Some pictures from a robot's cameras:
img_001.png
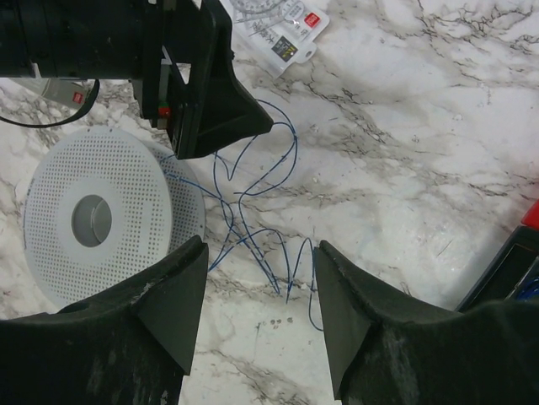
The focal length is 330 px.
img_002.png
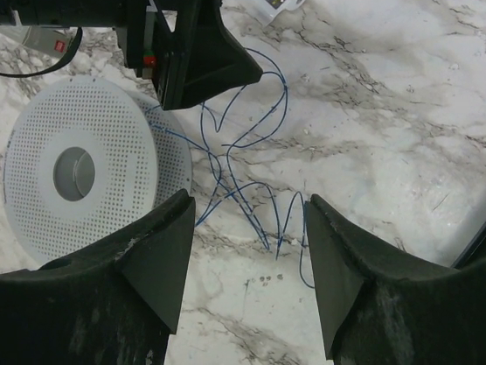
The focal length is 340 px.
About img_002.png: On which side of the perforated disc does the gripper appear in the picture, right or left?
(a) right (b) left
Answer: a
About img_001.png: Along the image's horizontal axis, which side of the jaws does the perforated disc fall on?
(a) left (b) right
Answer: a
